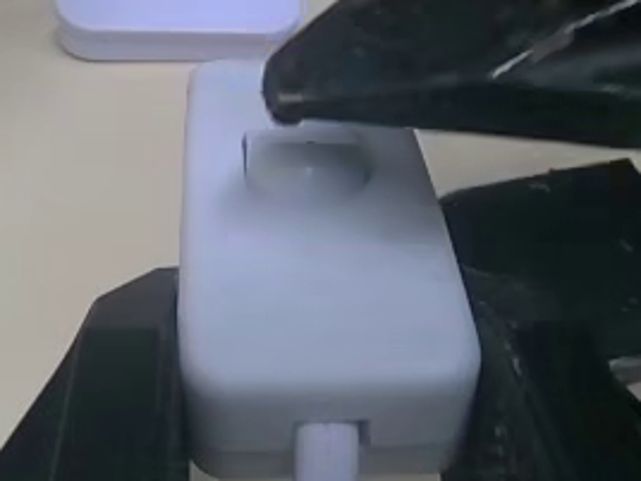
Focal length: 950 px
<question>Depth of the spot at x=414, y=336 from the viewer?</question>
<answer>Its depth is about 8.0 cm.</answer>
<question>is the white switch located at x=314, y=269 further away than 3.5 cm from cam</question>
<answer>Yes.</answer>
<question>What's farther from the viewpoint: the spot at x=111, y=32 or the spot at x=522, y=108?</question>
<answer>My answer is the spot at x=111, y=32.</answer>
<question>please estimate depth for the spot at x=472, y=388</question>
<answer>It's roughly 8.0 cm from the lens.</answer>
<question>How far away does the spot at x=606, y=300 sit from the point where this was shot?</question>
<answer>Approximately 12.2 cm.</answer>
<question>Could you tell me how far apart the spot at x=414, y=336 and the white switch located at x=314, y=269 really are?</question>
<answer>roughly 1.1 cm</answer>
